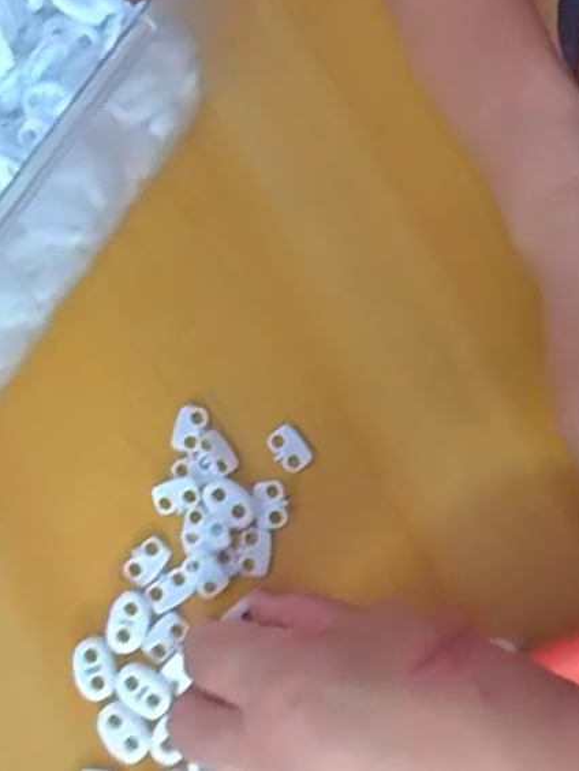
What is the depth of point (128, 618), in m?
0.320
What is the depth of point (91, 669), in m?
0.315
